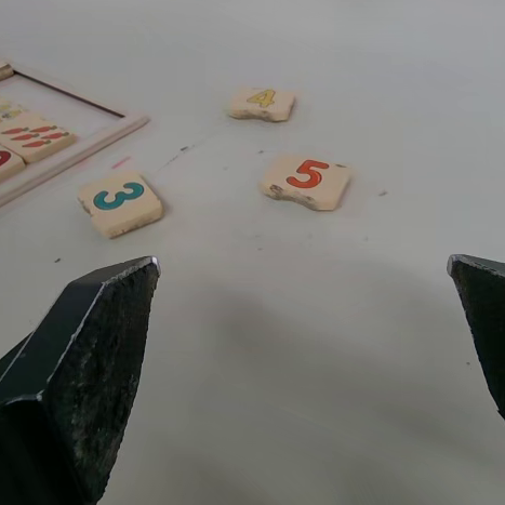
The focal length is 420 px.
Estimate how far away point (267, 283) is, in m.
0.147
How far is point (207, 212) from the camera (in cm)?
17.5
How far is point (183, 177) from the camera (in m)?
0.193
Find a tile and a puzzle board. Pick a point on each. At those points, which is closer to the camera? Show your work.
Tile: at (122, 204), depth ~ 17.5 cm
Puzzle board: at (101, 123), depth ~ 22.9 cm
Compare the depths: 17.5 < 22.9
Closer: tile
